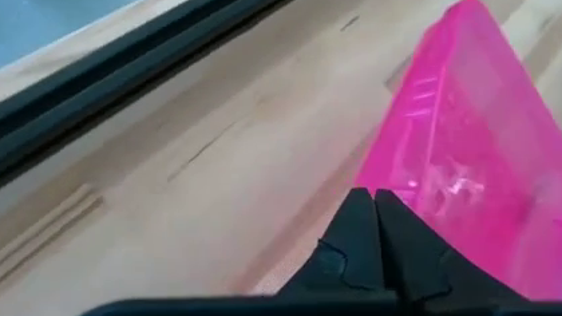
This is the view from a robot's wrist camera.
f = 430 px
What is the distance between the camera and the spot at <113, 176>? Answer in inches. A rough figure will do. 7in
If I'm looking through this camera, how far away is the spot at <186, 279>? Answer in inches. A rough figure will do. 7in
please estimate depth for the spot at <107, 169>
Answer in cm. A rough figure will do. 19cm
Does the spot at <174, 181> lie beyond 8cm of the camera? yes
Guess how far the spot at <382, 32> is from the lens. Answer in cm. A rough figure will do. 24cm
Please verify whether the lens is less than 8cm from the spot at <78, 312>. no
